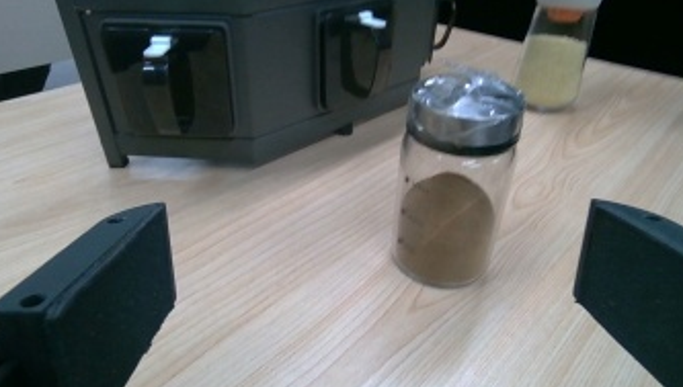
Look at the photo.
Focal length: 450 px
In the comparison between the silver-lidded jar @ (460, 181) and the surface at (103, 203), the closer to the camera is the silver-lidded jar @ (460, 181).
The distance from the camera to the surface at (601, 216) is 9 centimeters.
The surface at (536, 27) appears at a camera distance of 48 centimeters.
